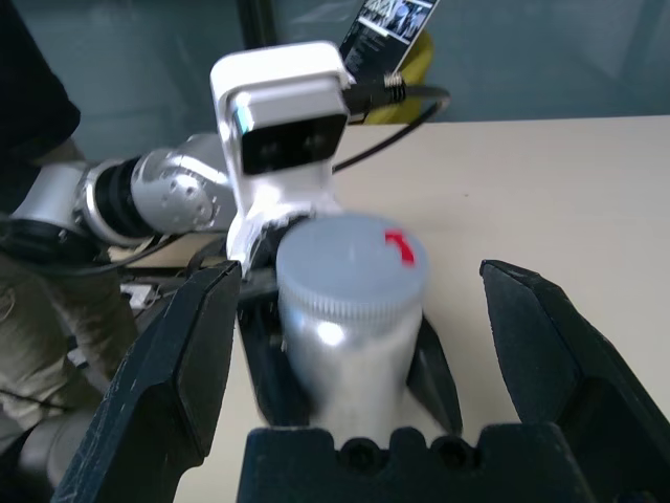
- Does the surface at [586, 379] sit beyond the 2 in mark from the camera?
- Yes.
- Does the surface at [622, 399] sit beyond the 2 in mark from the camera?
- Yes.
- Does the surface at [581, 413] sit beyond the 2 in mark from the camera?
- Yes.
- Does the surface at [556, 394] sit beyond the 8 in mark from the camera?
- No.
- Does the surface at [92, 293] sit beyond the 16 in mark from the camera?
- Yes.
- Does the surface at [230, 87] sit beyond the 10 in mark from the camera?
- No.
